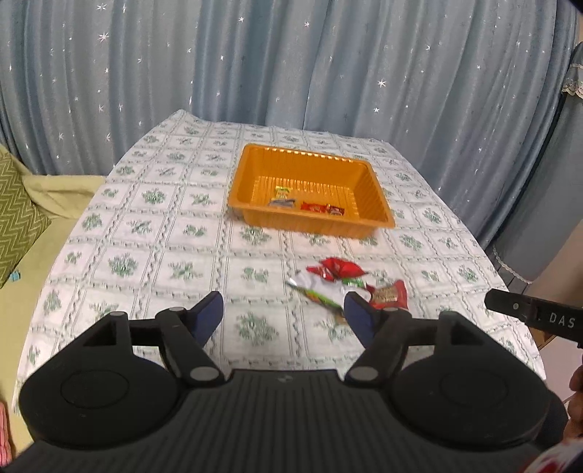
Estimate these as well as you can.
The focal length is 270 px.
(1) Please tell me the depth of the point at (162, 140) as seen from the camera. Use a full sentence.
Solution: The distance from the camera to the point at (162, 140) is 66 cm.
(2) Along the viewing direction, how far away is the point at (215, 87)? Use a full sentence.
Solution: Along the camera's viewing axis, the point at (215, 87) is 79 cm out.
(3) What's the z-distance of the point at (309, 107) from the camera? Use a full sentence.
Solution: Seen from the camera, the point at (309, 107) lies at a depth of 85 cm.
